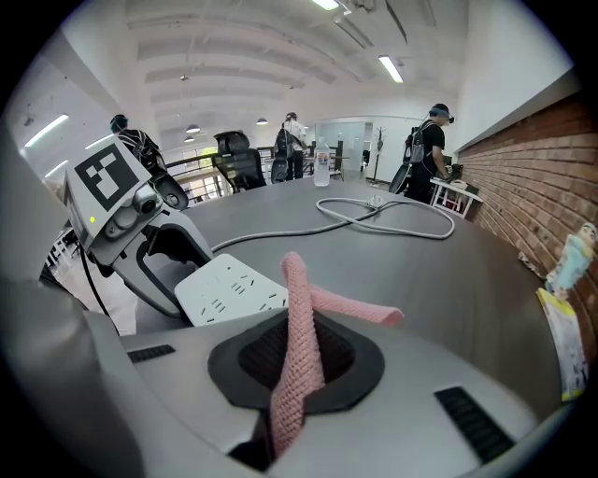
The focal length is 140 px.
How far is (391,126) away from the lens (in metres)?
3.255

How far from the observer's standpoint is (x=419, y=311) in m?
0.127

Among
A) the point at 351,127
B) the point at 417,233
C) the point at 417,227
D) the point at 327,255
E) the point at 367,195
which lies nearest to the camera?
the point at 327,255

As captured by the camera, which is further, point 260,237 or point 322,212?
point 322,212

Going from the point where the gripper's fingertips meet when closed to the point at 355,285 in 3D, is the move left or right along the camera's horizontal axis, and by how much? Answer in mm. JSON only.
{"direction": "right", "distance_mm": 77}

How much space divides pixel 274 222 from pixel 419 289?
0.293m

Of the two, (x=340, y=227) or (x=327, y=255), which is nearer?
(x=327, y=255)

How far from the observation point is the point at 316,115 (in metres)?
4.197

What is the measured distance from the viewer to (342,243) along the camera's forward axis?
9.64 inches

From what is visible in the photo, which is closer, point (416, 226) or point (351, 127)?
point (416, 226)

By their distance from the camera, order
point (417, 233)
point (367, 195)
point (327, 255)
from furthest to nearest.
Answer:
point (367, 195)
point (417, 233)
point (327, 255)

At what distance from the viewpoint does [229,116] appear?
3540 millimetres

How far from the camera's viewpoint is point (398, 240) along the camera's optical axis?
0.812 ft

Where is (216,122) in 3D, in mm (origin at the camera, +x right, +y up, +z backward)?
(-2834, 3857, -3495)

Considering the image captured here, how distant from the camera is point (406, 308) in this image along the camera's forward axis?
5.24 inches

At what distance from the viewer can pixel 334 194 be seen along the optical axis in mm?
486

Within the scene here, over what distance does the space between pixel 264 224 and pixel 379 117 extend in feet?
18.395

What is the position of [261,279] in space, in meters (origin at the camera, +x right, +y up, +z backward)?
(-0.042, -0.045, -0.143)

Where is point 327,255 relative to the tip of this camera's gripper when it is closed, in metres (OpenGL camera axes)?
(0.049, 0.025, -0.113)

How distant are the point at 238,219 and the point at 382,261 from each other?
0.321 meters

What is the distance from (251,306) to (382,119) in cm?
568.0

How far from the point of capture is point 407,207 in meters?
0.397

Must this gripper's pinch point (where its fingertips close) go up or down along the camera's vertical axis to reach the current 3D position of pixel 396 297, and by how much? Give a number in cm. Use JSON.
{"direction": "down", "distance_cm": 2.1}

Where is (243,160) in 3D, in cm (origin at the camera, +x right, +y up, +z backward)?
(-48.7, 65.8, -105.4)

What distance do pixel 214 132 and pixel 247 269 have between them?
5.822 meters

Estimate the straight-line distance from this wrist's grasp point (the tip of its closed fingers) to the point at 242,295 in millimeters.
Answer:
54

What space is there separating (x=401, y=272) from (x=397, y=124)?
17.482ft
